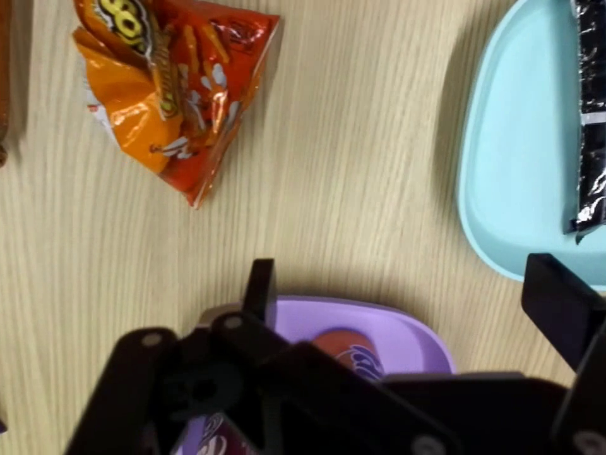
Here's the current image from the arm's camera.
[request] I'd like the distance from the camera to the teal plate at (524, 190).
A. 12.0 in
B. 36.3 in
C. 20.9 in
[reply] A
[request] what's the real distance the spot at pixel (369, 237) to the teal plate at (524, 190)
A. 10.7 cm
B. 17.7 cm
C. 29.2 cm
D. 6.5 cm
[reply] A
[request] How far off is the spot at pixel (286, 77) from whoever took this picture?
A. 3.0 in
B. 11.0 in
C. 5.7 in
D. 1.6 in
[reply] B
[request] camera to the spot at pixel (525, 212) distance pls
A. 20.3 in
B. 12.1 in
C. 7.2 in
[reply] B
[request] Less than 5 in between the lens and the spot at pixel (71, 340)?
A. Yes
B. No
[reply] B
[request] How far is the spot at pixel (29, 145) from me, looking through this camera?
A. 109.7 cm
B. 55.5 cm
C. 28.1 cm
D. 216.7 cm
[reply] C
